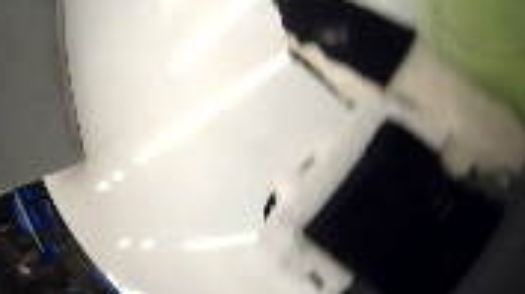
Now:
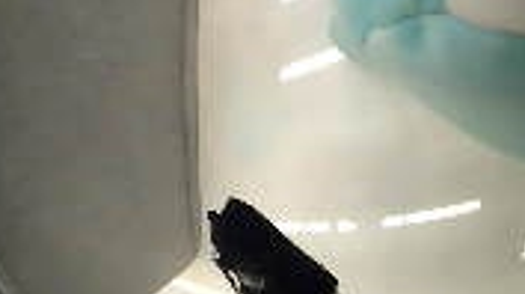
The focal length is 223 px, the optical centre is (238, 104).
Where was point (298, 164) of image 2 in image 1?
[98, 15]
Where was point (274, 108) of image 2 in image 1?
out of view
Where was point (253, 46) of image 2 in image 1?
out of view
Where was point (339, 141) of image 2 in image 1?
out of view
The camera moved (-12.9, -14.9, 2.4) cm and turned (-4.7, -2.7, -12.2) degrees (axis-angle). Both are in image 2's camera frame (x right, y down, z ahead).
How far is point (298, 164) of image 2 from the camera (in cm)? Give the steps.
Same point in image 1: (98, 15)
Lens distortion: too large to triangulate
Estimated depth ≈ 13.6 cm
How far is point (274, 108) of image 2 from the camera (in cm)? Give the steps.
Same point in image 1: out of view, so can't triangulate
Estimated depth ≈ 14.0 cm
